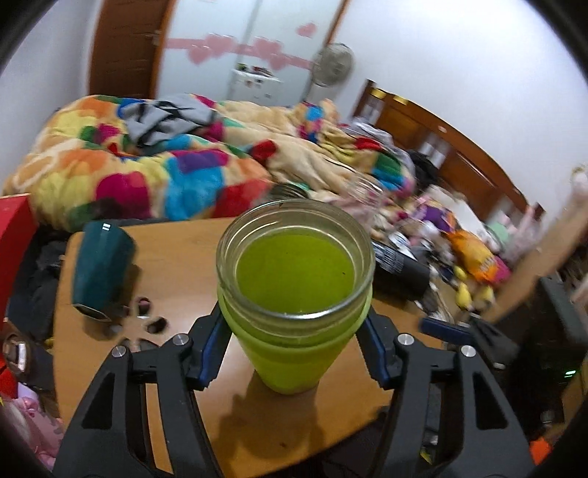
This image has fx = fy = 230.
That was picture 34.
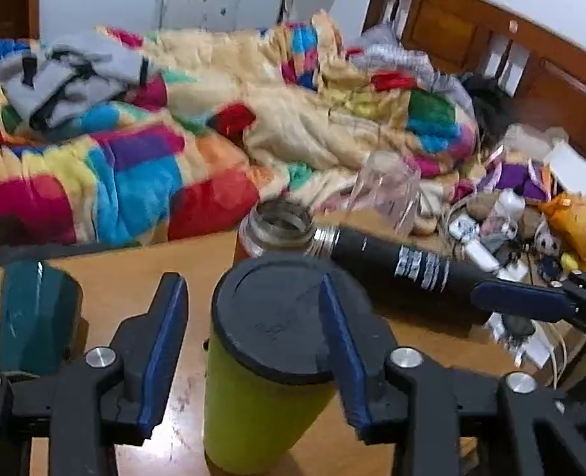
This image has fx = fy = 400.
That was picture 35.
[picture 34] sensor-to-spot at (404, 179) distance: 80.1 centimetres
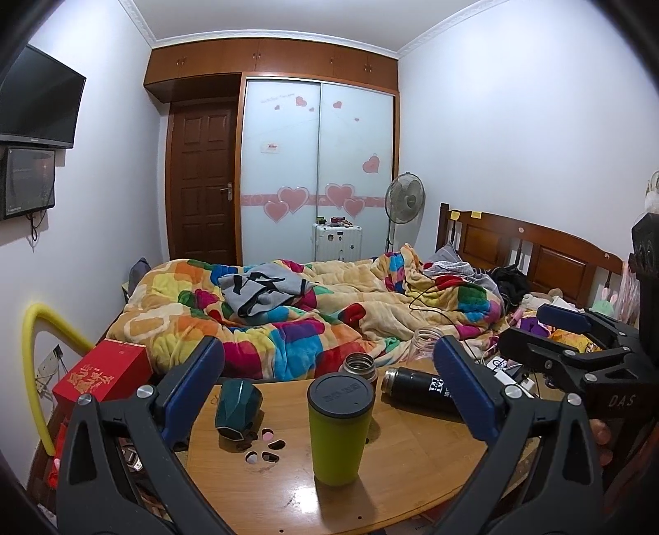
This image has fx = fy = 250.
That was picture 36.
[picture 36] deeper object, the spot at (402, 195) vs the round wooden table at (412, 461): the spot at (402, 195)
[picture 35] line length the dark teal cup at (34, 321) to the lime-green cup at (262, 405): 19.6 centimetres
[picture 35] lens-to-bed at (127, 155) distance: 56.0 centimetres
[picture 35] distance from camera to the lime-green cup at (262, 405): 15.0 centimetres
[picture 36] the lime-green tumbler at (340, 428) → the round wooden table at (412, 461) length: 20.9 centimetres
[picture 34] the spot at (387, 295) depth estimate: 33.4 centimetres
